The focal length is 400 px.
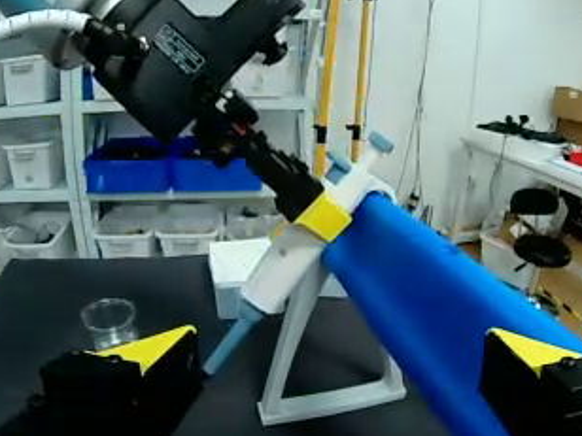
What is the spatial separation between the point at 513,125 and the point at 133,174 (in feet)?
6.626

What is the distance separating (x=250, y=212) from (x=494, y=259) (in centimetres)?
143.2

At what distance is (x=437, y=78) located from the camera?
2.425m

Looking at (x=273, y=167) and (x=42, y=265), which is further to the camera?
(x=42, y=265)

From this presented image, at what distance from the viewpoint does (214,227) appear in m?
2.072

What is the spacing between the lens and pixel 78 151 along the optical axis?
166.8cm

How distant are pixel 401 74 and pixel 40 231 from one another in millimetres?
2357

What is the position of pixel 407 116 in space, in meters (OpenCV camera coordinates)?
(0.755, -0.670, 2.479)

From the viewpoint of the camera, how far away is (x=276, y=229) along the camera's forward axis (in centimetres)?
209.5

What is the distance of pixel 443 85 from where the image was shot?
245.1 centimetres

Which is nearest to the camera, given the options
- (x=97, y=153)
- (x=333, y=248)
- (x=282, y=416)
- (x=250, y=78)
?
(x=333, y=248)

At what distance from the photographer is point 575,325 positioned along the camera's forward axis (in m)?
1.632

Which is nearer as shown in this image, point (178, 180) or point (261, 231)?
point (178, 180)

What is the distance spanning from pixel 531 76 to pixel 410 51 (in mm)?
1122

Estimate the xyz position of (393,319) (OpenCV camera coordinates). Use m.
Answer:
(0.055, 0.056, 0.207)

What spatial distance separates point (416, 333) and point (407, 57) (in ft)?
8.193

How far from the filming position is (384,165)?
256.9 centimetres

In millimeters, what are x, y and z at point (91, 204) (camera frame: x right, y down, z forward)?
(-1009, -53, 1834)

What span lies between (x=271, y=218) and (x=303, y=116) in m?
0.629

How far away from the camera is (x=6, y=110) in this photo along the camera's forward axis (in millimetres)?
1508

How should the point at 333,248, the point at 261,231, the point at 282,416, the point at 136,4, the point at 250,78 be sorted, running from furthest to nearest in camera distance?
the point at 261,231, the point at 250,78, the point at 282,416, the point at 333,248, the point at 136,4

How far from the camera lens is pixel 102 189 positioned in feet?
5.547

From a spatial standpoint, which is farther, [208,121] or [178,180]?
[178,180]
